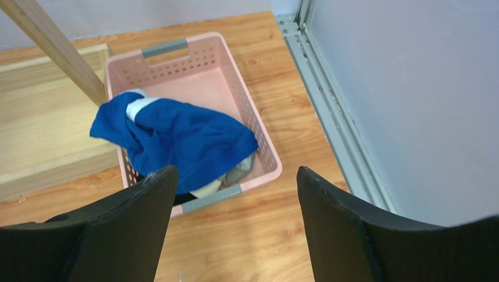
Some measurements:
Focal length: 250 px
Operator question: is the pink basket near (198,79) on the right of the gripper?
No
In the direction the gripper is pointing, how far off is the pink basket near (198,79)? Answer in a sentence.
Depth-wise, along the approach, the pink basket near (198,79) lies in front of the fingers by 34.4 centimeters.
